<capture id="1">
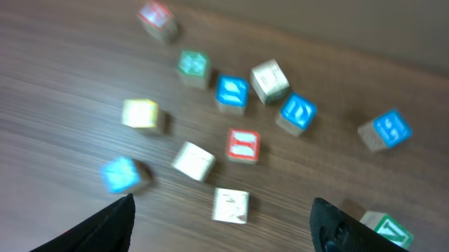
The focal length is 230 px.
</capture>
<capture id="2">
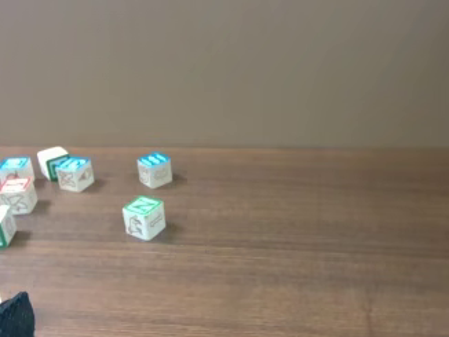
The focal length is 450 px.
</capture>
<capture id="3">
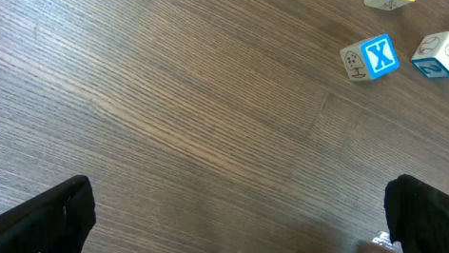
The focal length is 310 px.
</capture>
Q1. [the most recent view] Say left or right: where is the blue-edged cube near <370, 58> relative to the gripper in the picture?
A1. right

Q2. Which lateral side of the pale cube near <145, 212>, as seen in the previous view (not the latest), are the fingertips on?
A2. right

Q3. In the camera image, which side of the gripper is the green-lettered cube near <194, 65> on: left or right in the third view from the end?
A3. left

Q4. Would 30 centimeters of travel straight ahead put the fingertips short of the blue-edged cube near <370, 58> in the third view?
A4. no

